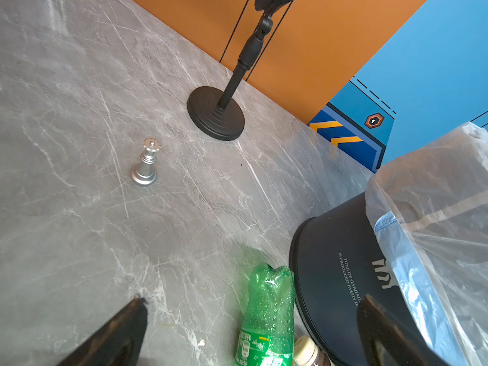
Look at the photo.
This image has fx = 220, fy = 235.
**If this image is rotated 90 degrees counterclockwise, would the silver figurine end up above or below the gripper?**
Below

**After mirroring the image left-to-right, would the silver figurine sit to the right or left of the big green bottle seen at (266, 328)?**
Right

